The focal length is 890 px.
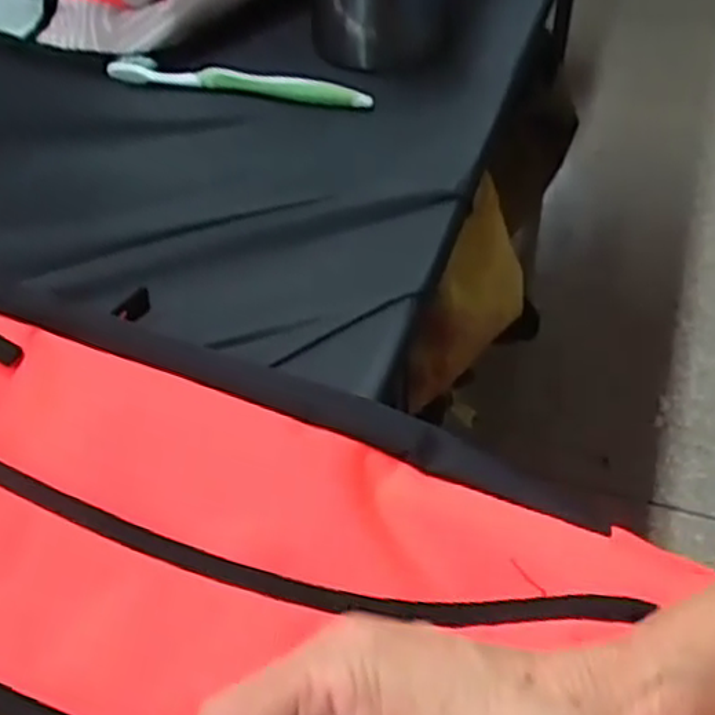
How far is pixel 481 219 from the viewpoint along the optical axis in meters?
0.797

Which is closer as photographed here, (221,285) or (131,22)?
(221,285)

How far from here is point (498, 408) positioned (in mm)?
1267

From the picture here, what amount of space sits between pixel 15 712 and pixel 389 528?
14.8cm

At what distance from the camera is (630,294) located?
5.151ft

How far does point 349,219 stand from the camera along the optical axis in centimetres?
50.3

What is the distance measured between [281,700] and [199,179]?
0.385 m

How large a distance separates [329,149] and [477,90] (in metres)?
0.121

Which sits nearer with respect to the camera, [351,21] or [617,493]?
[351,21]

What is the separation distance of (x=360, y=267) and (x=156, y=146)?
19.0cm

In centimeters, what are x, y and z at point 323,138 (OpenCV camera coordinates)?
(-2.2, -14.1, 57.3)

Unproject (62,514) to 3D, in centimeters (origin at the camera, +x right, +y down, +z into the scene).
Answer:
(-10.6, 5.7, 31.9)

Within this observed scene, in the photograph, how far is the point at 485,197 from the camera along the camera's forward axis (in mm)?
777

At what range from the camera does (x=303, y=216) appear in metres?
0.504

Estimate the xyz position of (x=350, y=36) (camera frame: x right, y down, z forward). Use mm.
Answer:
(-5, -223, 621)

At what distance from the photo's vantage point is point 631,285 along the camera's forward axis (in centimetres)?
158.1

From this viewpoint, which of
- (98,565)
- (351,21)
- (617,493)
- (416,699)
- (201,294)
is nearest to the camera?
(416,699)

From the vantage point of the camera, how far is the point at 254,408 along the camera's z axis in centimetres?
37.9

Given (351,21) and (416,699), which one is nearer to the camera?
(416,699)

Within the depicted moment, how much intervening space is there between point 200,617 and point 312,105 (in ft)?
1.271

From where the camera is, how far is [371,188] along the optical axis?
0.541m

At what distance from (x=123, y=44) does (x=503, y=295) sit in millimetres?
447

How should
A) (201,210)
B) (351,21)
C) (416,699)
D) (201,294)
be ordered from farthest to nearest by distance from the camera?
(351,21) > (201,210) > (201,294) > (416,699)
